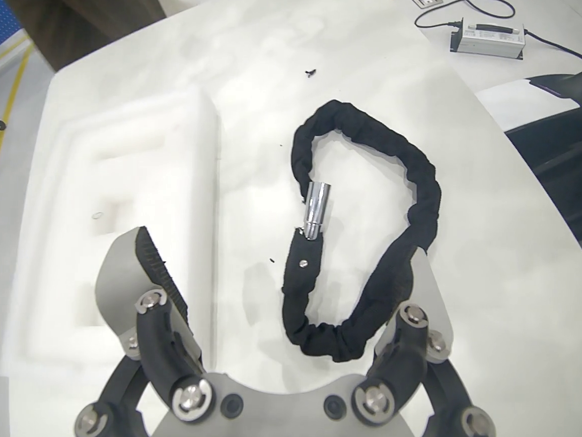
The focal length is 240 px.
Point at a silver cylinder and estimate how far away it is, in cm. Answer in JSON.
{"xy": [314, 207], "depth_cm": 19.5}
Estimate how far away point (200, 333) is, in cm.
19.5
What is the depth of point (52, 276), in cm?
23.4
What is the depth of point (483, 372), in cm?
16.6
